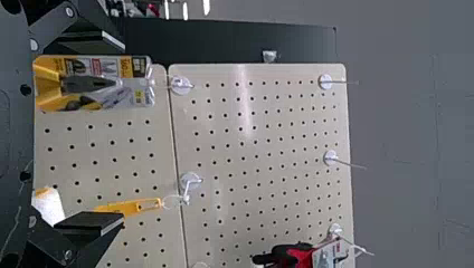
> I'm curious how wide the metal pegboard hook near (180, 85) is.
About 41 millimeters.
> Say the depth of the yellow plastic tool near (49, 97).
About 293 millimeters.
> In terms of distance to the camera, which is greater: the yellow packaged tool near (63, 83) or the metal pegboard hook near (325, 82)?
The metal pegboard hook.
